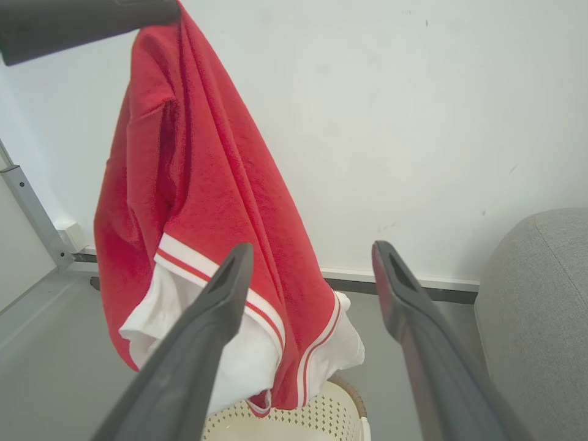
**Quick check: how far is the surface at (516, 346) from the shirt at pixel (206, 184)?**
0.417 m

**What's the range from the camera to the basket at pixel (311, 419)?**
0.467 m

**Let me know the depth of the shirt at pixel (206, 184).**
0.173 m

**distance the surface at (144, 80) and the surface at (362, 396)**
0.575 m

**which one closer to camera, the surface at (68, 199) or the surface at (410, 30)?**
The surface at (410, 30)

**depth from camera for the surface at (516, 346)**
0.349 m

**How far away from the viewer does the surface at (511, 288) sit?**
0.391 m

